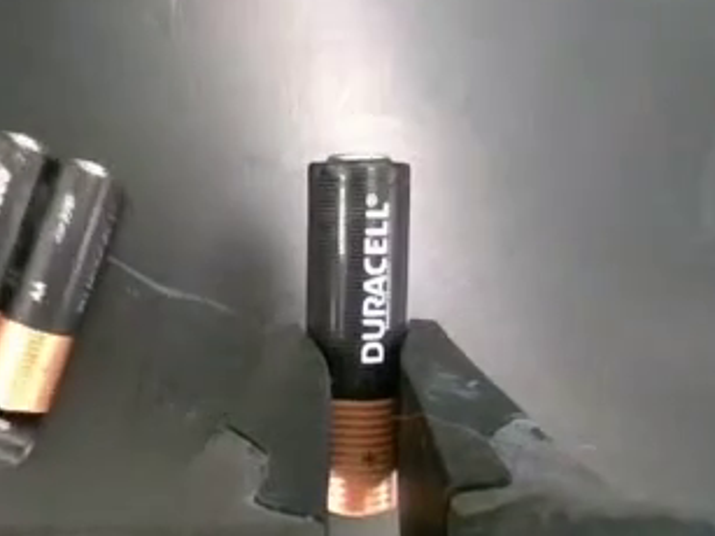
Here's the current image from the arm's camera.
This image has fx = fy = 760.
(1) Okay, the spot at (487, 481) versus the spot at (664, 318): which one's closer to the camera?
Solution: The spot at (487, 481).
(2) Let me know how far beyond the spot at (418, 348) the spot at (306, 136) sits along the viewing direction.
Solution: 2.4 inches.
(3) I'd like the distance from the camera to the spot at (82, 73).
Solution: 5.9 inches.
(4) quick q: the spot at (143, 276) under 8.8 inches from the cam? Write 1 for yes and 0 for no.
Solution: 1
(5) how far away is the spot at (206, 376) from the camera in this shot
Solution: 6.1 inches.
